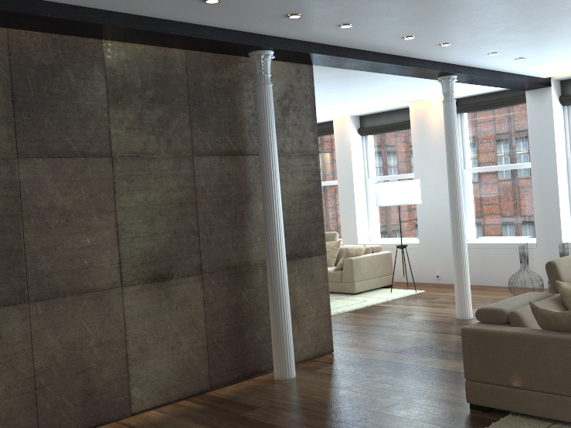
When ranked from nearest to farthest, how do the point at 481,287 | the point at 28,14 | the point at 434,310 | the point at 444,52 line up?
1. the point at 28,14
2. the point at 444,52
3. the point at 434,310
4. the point at 481,287

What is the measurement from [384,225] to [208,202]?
6.87m

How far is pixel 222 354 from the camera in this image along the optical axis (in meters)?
5.97

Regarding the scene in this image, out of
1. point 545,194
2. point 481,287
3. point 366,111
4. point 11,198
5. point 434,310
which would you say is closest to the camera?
point 11,198

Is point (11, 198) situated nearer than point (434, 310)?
Yes

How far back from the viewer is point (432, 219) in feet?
36.6

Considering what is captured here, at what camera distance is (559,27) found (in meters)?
6.27

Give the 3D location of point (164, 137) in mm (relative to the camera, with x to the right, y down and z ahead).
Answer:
(-988, -628, 5634)

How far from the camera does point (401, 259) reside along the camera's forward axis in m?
11.7

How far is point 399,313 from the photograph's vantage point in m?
8.83

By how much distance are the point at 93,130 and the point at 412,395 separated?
3164 mm

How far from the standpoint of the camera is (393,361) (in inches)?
251

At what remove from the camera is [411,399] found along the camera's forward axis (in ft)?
17.0

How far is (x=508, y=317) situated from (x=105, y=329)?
9.69 feet

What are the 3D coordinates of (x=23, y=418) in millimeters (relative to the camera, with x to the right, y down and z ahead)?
(-1789, 1398, 4795)

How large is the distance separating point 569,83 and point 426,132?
2.38m

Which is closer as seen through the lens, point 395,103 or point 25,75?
point 25,75

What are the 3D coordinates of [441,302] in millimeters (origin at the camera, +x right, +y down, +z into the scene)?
(2154, 1220, 9390)

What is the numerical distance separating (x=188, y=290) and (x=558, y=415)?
2.99 meters

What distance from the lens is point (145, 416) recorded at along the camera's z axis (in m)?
5.32

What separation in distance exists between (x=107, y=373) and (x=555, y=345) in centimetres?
321

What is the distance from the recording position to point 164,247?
5600 mm

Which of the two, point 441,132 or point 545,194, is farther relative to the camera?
point 441,132
